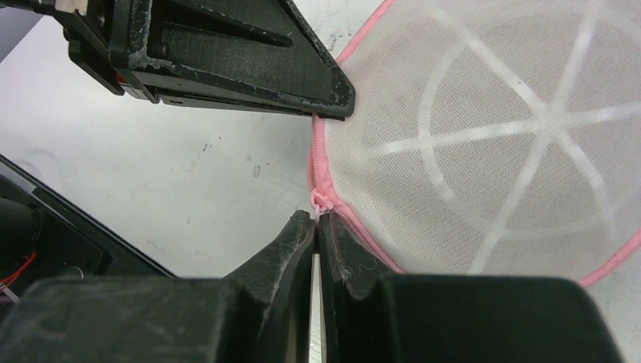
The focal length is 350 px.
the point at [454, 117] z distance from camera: 159 millimeters
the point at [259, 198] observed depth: 302 millimeters
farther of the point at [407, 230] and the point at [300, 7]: the point at [300, 7]
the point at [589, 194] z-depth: 149 millimeters
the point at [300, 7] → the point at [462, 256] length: 329 millimeters
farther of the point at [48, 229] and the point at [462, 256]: the point at [48, 229]
